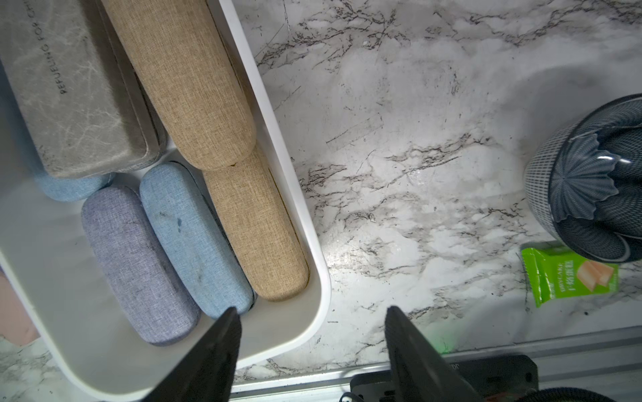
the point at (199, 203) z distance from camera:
0.209 meters.
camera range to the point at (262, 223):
0.203 meters.
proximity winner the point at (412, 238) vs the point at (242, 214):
The point at (242, 214).
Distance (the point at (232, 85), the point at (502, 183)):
0.264 meters.
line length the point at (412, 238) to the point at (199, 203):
0.216 meters.
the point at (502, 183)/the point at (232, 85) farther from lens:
The point at (502, 183).
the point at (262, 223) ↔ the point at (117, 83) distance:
0.144 meters.
